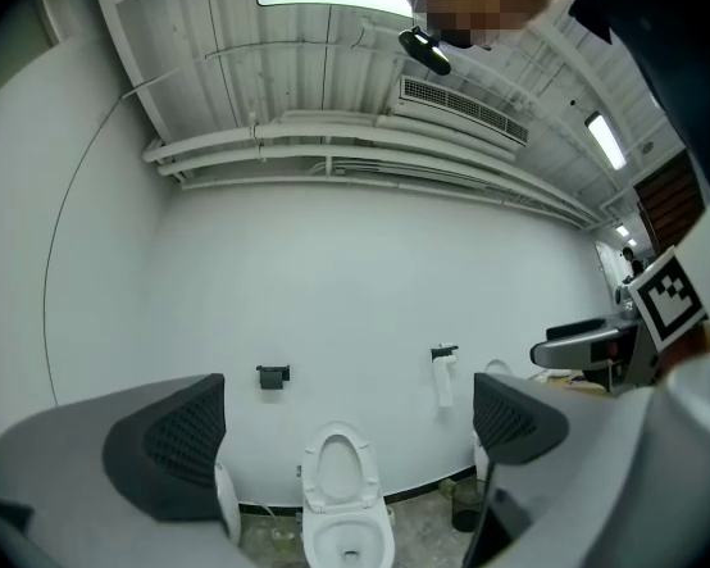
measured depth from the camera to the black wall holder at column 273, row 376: 1.0 m
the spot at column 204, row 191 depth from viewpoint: 1.4 m
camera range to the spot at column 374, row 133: 1.1 m
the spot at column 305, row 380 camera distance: 1.1 m
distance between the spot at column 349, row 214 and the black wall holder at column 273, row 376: 1.2 m
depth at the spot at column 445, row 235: 1.6 m
